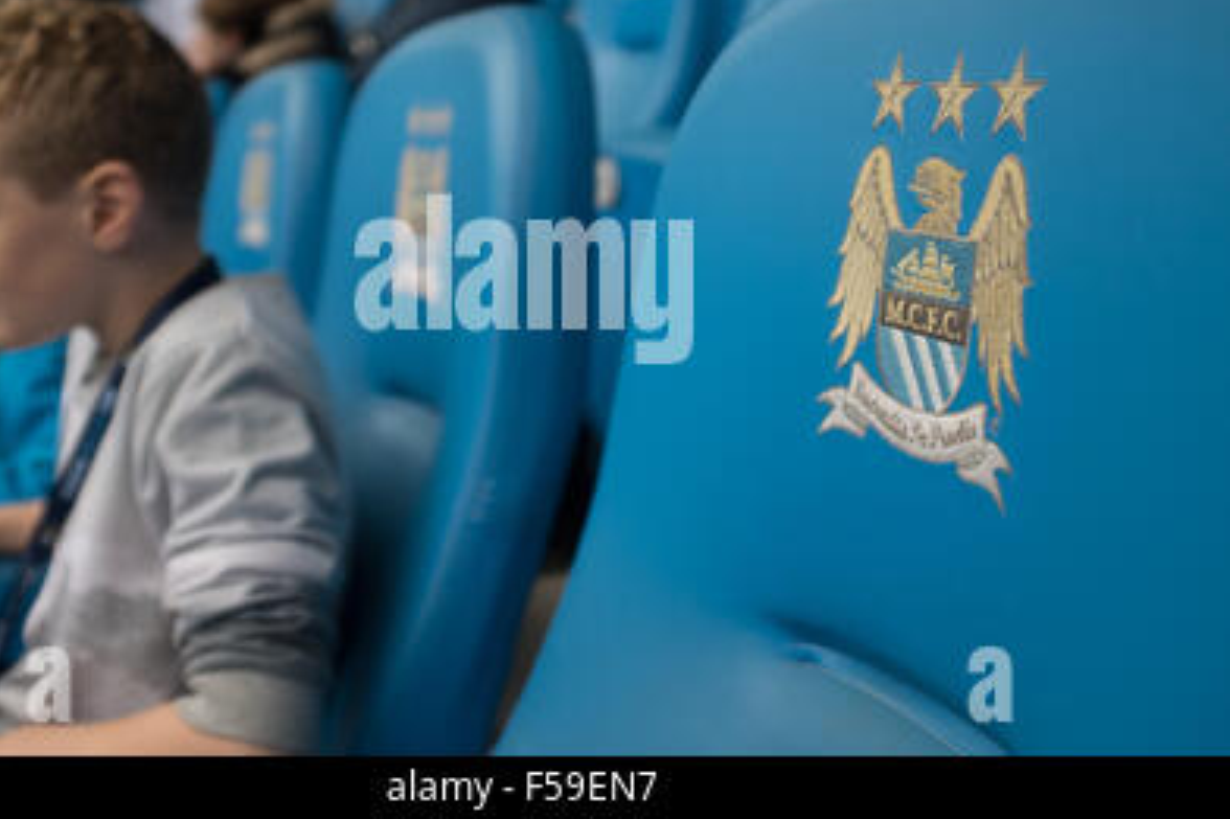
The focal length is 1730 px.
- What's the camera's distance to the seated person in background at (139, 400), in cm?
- approximately 121.1 centimeters
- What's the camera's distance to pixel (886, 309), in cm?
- approximately 83.9 centimeters
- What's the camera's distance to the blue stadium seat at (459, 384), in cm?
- approximately 122.0 centimeters
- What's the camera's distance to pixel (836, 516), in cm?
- approximately 86.3 centimeters
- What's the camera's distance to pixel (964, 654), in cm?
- approximately 80.3 centimeters
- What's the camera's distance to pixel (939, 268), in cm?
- approximately 80.9 centimeters
